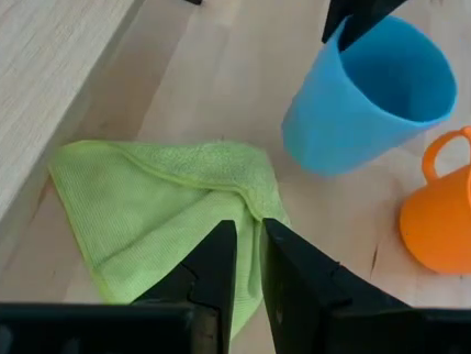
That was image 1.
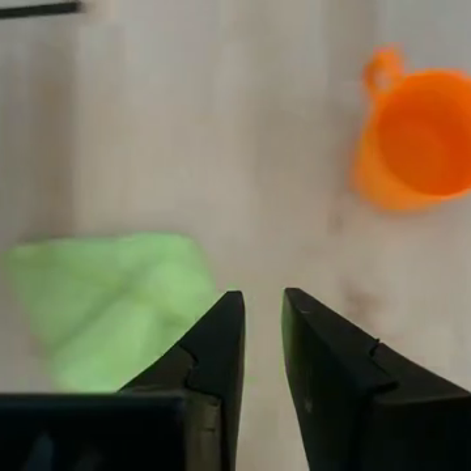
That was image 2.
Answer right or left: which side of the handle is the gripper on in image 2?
left
